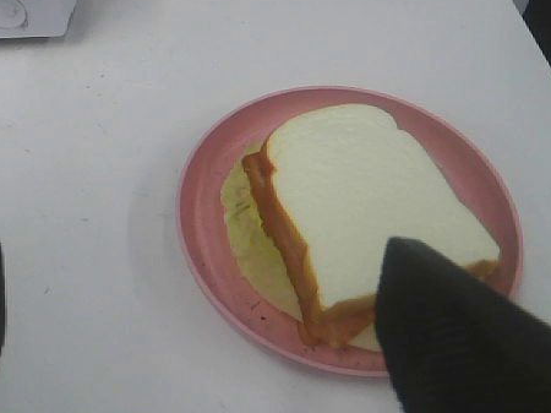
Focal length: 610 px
Q: With a left-right mirroring error, which side of the gripper would the sandwich show up on in the camera image, left or right?
A: Left
Q: Gripper shoves the sandwich sideways, camera view: which way does it go, right or left?
A: Right
